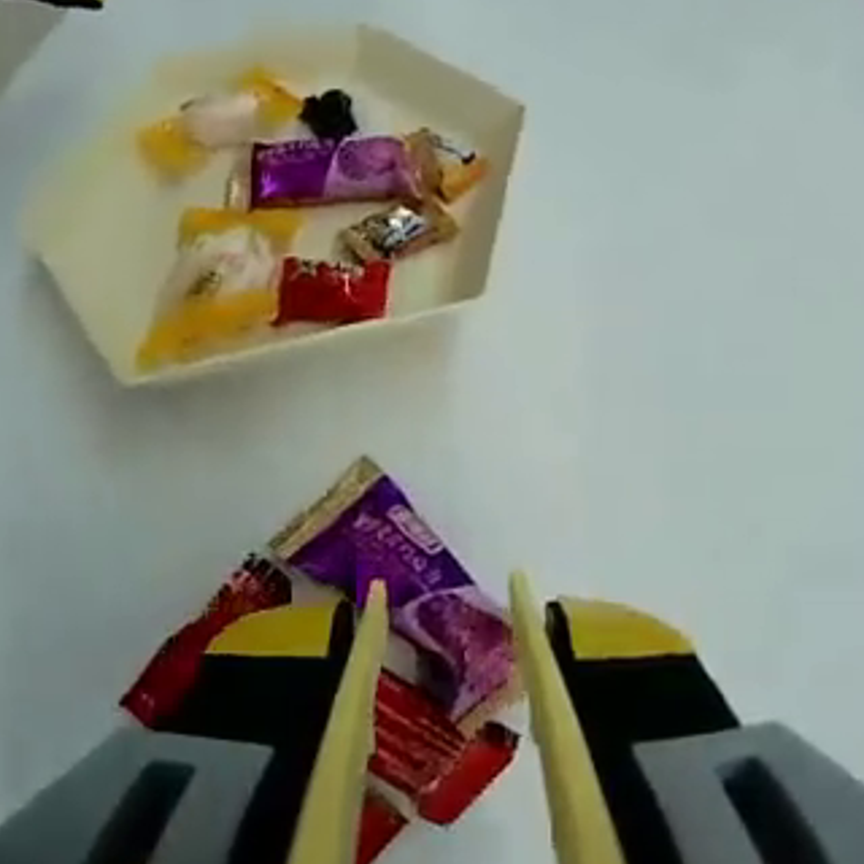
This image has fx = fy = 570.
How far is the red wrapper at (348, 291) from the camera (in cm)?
20.1
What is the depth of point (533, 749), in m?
0.139
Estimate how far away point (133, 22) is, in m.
0.326
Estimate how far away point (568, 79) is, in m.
0.317
